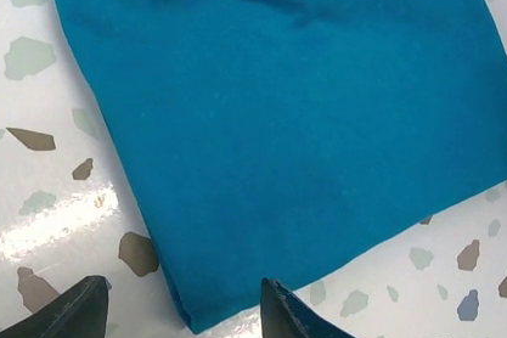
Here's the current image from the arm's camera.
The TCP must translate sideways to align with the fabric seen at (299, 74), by five centimetres right.
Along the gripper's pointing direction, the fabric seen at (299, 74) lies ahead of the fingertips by eleven centimetres.
